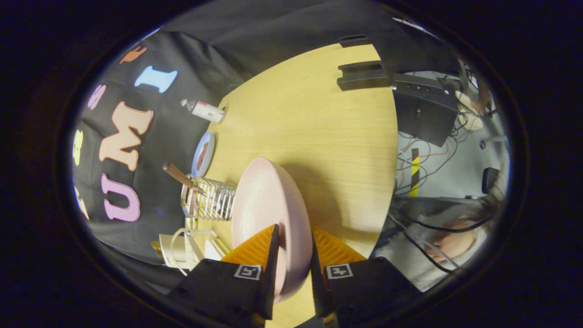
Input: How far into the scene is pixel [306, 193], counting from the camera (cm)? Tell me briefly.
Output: The estimated depth of pixel [306, 193] from the camera is 20.7cm.
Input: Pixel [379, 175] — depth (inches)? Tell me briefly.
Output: Along the camera's viewing axis, pixel [379, 175] is 5.7in out.
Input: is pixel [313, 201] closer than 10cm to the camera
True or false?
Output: false
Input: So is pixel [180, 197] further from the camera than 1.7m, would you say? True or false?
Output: false
